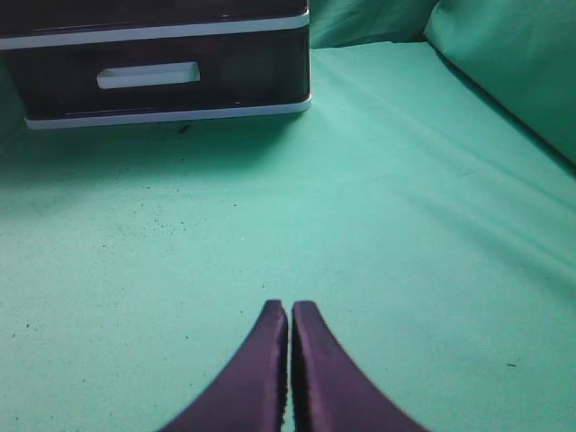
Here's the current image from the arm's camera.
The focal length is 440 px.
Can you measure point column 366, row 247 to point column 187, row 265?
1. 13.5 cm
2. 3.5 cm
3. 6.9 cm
1

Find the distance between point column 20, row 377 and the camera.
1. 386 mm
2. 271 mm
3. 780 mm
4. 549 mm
2

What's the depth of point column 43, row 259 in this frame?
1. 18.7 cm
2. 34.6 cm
2

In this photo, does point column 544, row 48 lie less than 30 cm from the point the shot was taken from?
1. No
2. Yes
1

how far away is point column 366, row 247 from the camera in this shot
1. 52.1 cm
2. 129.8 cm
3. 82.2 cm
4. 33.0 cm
4

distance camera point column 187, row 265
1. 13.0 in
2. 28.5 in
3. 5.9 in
1

